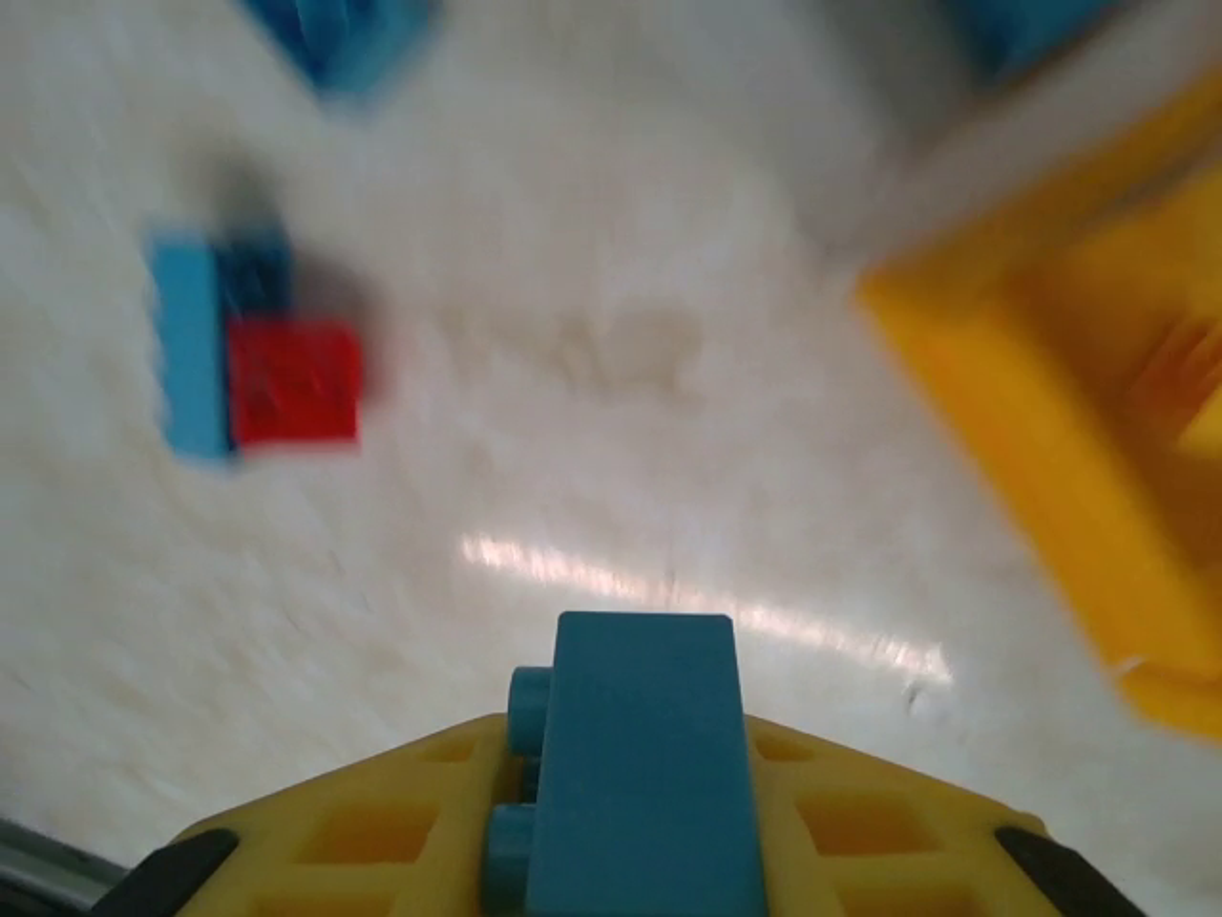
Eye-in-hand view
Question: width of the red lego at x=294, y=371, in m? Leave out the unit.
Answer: 0.034

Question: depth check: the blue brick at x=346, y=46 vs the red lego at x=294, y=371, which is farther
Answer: red lego

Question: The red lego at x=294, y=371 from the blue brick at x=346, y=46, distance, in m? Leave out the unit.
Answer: 0.081

